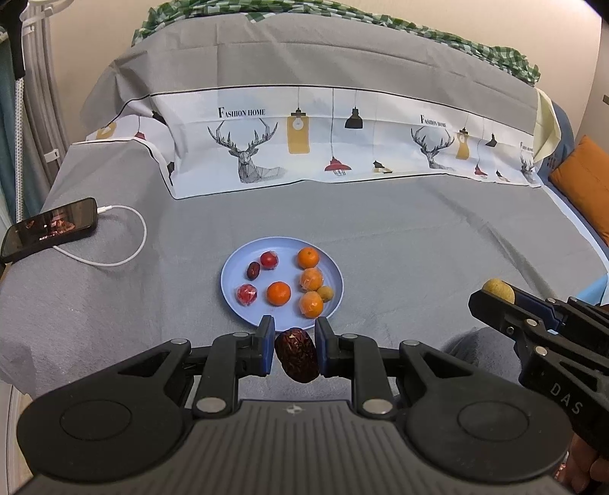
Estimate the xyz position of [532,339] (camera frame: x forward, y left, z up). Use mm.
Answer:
(106, -126, -46)

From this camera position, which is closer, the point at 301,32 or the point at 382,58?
the point at 301,32

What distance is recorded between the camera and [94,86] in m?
0.53

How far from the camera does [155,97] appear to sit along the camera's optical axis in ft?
1.86

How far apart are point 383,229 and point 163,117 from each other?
0.60m

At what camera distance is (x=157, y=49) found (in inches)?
20.39

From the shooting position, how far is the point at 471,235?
0.62 meters

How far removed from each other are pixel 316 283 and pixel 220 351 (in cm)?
36.6

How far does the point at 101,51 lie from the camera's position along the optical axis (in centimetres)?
57.3

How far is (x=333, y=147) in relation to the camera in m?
0.78

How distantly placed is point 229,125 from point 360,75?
395 mm

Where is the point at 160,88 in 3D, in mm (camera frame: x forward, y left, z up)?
(563, 345, 416)

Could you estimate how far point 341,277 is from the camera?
0.47m

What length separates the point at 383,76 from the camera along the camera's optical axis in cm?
68.6

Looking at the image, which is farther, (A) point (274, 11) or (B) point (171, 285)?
(A) point (274, 11)

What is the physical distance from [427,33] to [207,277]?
1.04m

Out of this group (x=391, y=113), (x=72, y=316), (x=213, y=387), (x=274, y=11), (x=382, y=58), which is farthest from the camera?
(x=391, y=113)

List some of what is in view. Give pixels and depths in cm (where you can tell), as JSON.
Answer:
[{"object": "grey bedspread", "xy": [419, 236], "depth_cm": 59.8}, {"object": "blue plate", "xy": [232, 282], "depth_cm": 45.3}, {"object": "charging phone", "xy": [50, 230]}, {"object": "date", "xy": [296, 354], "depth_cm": 12.8}]
